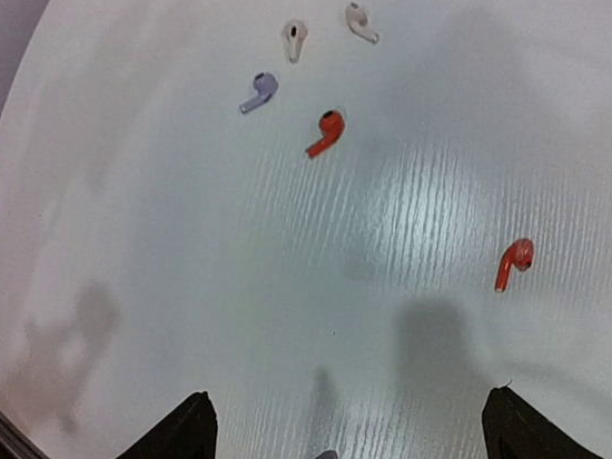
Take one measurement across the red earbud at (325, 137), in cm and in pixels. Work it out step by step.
Physical size: about 3.1 cm
Opposite edges: (317, 156), (338, 110)
Size in the image = sqrt((338 - 317)^2 + (156 - 110)^2) = 51 px
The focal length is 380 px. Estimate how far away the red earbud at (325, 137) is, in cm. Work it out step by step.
Depth = focal length * physical size / size in the image = 380 * 3.1 / 51 = 23.1 cm
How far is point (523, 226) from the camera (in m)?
0.202
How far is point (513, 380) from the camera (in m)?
0.190
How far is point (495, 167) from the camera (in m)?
0.209
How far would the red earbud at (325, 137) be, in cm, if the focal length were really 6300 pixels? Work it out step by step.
Depth = focal length * physical size / size in the image = 6300 * 3.1 / 51 = 382.9 cm
